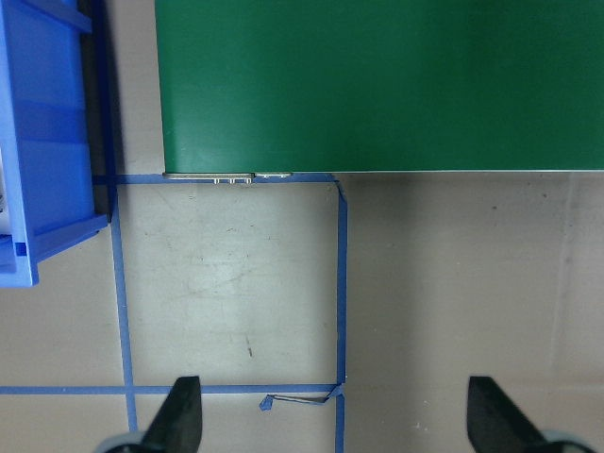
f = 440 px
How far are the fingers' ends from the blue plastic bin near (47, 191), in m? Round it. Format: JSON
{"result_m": 0.32}

